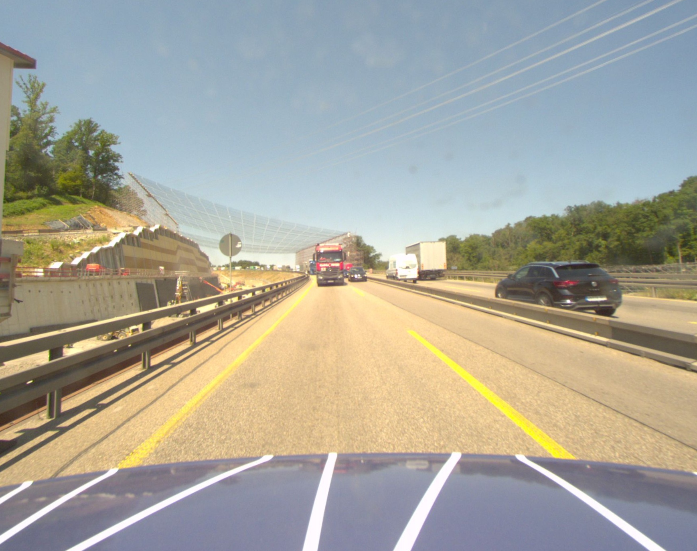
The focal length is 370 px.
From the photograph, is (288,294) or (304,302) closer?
(304,302)

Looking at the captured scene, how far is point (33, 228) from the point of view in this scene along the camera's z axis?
66395mm

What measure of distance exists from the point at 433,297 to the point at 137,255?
77282 mm

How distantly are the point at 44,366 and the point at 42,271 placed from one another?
49560mm

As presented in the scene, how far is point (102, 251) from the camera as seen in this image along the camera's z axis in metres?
63.6

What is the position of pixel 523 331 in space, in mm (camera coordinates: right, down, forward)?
(4201, 1332, 8976)

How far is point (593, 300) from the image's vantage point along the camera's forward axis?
27.4 ft

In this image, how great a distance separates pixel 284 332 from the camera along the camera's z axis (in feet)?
32.0

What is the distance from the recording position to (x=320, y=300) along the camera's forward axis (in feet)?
62.2

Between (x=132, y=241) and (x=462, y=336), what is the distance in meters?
83.7

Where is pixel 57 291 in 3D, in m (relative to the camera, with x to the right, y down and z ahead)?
(-36.26, 1.95, 44.05)

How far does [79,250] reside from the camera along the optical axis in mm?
60188

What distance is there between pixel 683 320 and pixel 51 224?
9170cm

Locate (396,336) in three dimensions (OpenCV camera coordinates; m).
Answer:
(1.14, 1.45, 8.87)

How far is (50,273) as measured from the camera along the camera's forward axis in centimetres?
4241

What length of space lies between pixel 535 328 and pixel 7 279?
47.7 feet

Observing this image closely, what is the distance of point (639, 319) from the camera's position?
8.06 metres

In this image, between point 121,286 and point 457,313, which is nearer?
point 457,313

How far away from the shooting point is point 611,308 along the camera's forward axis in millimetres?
8035

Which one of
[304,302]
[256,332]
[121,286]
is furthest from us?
[121,286]

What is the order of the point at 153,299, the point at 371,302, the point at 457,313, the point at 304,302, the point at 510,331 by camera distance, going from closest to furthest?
the point at 510,331
the point at 457,313
the point at 371,302
the point at 304,302
the point at 153,299

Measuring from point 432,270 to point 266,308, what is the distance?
22.7 meters

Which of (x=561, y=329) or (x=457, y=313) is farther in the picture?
(x=457, y=313)
